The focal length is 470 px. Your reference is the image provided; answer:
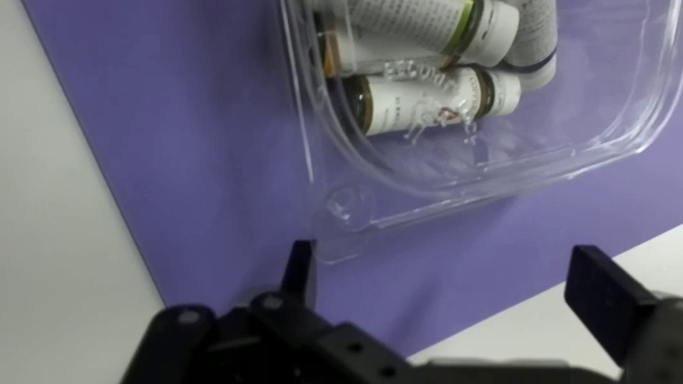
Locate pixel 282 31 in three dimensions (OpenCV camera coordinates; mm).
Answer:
(-23, -63, 187)

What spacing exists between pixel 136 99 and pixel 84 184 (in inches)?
1.50

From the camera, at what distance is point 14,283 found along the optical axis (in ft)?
0.602

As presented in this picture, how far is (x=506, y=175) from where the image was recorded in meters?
0.246

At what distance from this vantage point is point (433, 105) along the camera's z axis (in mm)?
189

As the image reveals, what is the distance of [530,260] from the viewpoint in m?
0.271

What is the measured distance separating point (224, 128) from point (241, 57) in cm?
2.9

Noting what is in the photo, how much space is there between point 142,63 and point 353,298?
0.465 ft

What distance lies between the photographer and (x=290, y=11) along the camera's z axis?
185mm

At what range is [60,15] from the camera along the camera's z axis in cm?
16.3

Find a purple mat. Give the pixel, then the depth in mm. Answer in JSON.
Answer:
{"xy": [188, 164], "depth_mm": 191}

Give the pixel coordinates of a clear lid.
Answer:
[521, 158]

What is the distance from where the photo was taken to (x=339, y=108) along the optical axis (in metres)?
0.191

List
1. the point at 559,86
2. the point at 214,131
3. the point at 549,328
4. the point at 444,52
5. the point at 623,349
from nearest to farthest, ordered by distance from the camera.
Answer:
the point at 623,349 → the point at 444,52 → the point at 214,131 → the point at 559,86 → the point at 549,328

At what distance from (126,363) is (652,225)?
0.314m

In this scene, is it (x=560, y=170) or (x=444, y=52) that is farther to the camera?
(x=560, y=170)

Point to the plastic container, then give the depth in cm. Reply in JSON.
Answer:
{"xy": [617, 94], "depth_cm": 25.5}

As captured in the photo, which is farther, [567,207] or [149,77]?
[567,207]

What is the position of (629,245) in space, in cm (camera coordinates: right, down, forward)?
(18.6, 3.4, 29.7)

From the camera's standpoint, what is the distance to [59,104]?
171 millimetres
